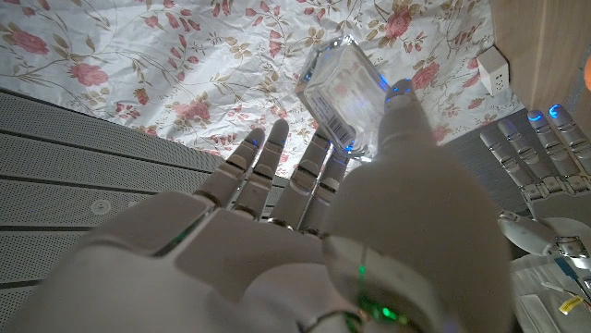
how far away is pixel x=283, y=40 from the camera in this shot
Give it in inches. Its depth is about 18.2 in.
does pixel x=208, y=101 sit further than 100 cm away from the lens No
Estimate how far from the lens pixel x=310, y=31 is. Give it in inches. About 17.9 in from the camera.
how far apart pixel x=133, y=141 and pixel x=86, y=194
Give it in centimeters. Close to 34.5 cm.
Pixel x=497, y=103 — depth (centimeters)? Its depth is about 74.1 cm.
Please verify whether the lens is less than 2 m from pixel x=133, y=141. Yes
